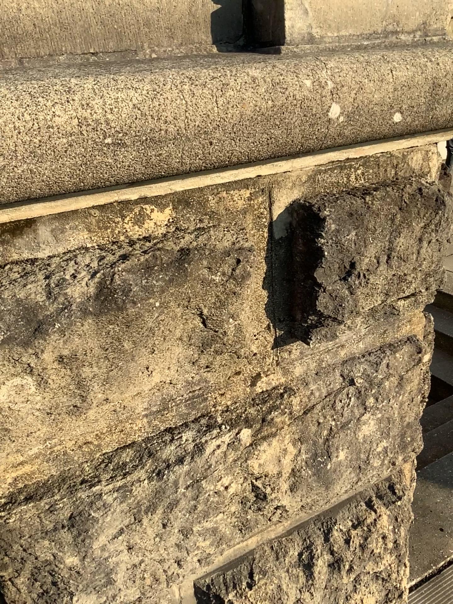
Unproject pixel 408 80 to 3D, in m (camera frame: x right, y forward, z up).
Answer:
(0.32, 0.87, 0.37)

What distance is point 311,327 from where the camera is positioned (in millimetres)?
1065

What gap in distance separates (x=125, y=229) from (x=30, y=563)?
0.64m

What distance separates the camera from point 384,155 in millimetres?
1084

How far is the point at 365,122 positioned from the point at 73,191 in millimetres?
496

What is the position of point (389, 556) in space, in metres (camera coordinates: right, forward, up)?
(0.47, 1.43, -0.75)

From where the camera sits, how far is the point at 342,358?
4.01 ft

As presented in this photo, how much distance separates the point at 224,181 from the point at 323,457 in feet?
2.28

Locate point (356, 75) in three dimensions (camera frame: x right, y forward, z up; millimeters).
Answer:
(214, 818, 359)

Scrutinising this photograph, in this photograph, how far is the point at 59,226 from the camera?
0.80m

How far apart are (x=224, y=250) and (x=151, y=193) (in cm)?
16

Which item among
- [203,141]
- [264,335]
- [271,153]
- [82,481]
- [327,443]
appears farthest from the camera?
[327,443]

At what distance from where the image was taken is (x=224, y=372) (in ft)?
3.47

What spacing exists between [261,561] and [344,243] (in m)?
0.84

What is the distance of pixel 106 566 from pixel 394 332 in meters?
0.85

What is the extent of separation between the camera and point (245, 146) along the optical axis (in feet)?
2.52

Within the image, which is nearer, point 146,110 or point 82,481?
point 146,110

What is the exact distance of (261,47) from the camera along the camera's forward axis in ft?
3.14

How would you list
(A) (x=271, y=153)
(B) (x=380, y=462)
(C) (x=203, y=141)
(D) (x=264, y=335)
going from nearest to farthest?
1. (C) (x=203, y=141)
2. (A) (x=271, y=153)
3. (D) (x=264, y=335)
4. (B) (x=380, y=462)

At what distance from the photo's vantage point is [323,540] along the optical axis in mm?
1361

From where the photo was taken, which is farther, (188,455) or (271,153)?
(188,455)

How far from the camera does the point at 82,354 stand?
2.45 feet
